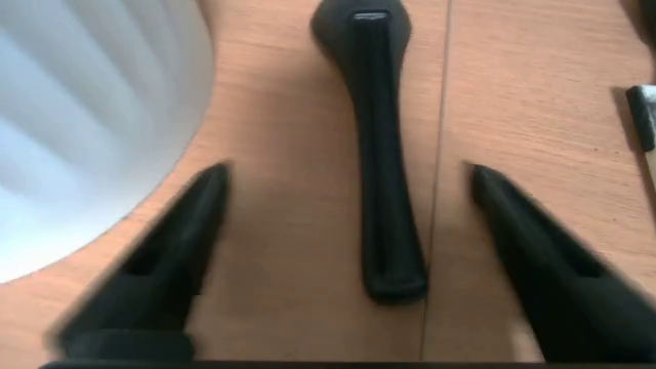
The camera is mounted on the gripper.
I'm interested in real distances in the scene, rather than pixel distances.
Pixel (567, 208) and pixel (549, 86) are 6.2 cm apart.
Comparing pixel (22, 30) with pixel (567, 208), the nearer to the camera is pixel (22, 30).
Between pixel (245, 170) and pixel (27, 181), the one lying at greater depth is pixel (245, 170).
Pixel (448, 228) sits 13.4 cm from the camera.
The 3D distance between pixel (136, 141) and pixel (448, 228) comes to 12.7 cm.
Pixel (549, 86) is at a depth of 15.9 cm.
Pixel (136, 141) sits 13.1 cm from the camera.
